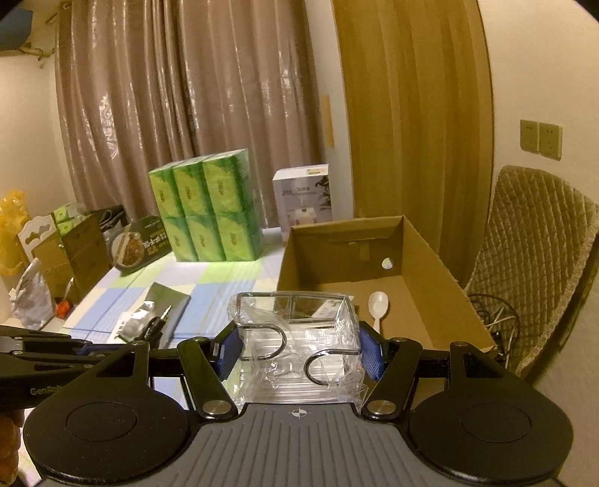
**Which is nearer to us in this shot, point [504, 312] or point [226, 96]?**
point [504, 312]

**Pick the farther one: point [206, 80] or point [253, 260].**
point [206, 80]

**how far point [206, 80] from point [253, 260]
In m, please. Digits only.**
1.27

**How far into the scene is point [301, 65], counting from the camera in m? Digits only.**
1.27

